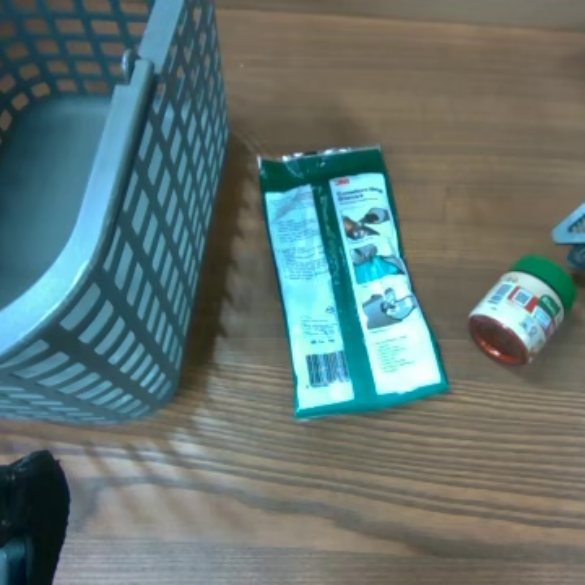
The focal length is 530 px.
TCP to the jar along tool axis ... 32.1 cm
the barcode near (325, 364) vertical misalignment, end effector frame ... Down 19.3 cm
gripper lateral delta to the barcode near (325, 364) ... Left 3.5 cm
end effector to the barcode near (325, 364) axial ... 32.5 cm
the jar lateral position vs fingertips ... Right 13.1 cm
